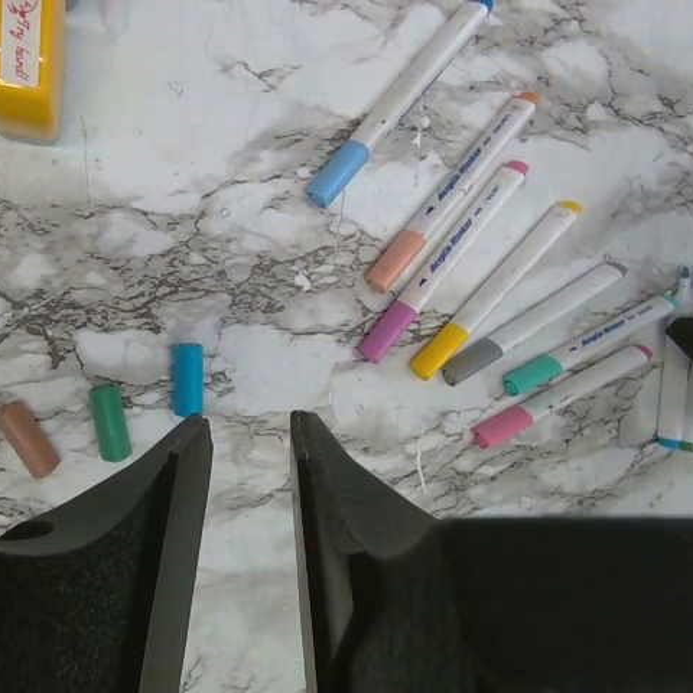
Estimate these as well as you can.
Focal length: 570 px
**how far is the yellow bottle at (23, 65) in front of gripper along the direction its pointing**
8.4 cm

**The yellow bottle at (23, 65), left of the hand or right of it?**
left

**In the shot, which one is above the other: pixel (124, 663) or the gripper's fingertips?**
the gripper's fingertips

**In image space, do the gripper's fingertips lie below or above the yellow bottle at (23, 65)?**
below

